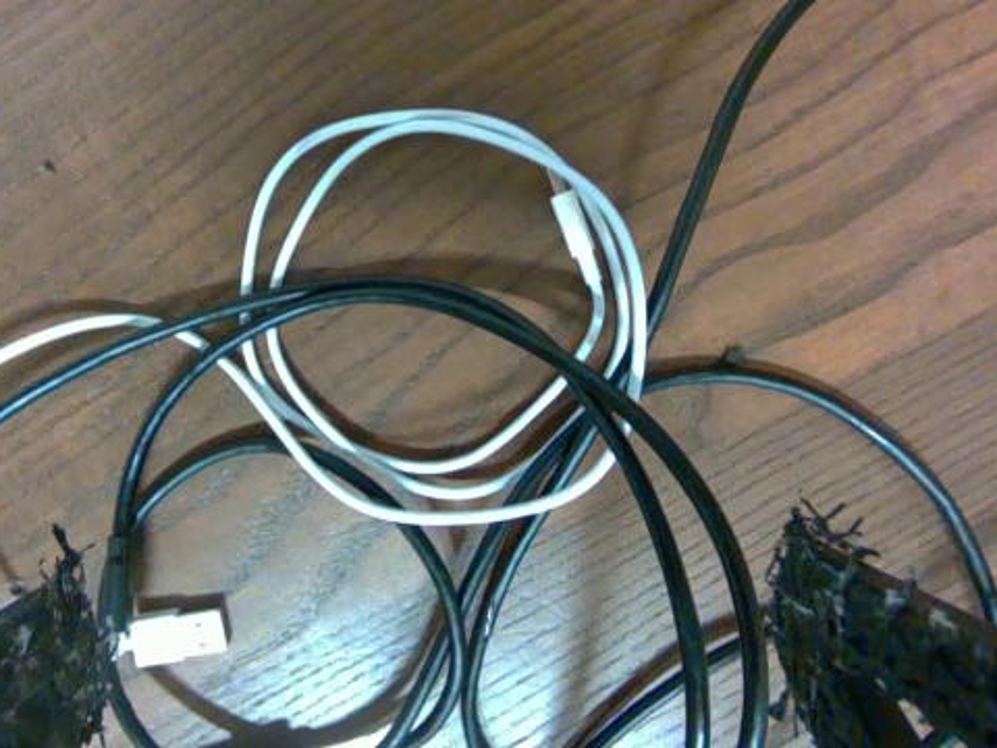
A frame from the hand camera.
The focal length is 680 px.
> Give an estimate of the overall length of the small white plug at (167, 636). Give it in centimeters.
3.1 cm.
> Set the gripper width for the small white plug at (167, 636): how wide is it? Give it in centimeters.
Roughly 1.5 cm.
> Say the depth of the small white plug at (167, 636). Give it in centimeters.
Looks like 19.2 cm.
